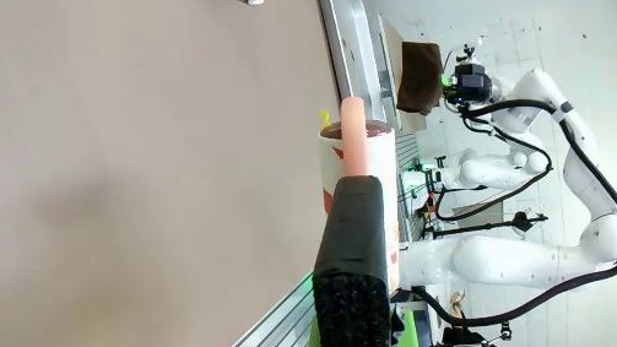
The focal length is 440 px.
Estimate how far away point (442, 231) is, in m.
3.07
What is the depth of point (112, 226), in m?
0.28
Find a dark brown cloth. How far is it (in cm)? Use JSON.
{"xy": [420, 91], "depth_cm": 87.9}
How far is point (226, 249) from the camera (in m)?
0.41
